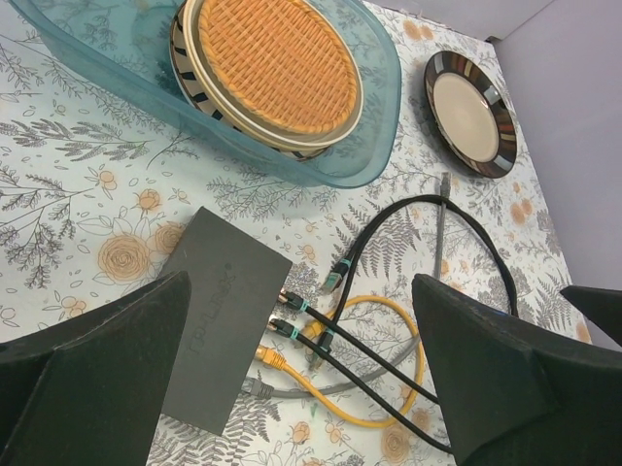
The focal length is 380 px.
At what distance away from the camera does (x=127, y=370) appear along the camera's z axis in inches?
3.90

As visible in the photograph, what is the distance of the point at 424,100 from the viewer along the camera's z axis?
1.931ft

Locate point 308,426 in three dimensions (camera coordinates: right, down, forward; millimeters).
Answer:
(5, 177, 353)

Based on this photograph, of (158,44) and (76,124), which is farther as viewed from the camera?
(158,44)

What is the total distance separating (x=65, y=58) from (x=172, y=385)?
276mm

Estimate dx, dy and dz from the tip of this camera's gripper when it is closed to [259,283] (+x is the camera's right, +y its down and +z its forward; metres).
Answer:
(-0.037, 0.024, 0.190)

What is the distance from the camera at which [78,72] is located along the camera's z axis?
325 millimetres

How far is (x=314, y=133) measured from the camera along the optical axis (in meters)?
0.371

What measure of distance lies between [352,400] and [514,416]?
1.087ft

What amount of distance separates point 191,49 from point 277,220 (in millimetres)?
175

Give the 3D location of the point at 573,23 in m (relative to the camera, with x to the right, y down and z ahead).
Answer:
(0.494, -0.389, 0.688)

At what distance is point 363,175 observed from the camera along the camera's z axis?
0.369m

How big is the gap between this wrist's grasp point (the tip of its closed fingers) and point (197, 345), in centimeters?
18.2

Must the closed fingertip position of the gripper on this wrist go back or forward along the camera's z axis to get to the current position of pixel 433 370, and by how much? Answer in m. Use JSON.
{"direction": "back", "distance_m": 0.024}

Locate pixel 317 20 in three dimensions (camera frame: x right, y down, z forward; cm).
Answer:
(1.6, -24.5, 43.0)

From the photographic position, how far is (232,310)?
0.320m

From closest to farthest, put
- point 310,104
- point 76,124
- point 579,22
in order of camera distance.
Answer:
point 76,124 < point 310,104 < point 579,22

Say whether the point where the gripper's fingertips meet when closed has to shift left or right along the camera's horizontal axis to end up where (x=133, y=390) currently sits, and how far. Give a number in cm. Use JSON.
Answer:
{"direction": "left", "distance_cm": 4.5}

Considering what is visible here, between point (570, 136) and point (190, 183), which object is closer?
point (190, 183)

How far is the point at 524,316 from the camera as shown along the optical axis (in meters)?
0.575

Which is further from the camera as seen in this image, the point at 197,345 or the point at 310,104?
the point at 310,104

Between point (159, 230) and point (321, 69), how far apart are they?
9.72 inches

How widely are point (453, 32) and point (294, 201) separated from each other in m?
0.528

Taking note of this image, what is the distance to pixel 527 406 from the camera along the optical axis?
2.93 inches

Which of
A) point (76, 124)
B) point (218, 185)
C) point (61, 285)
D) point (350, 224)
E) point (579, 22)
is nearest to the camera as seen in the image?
point (61, 285)

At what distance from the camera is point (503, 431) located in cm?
8.3

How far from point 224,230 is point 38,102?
0.183 metres
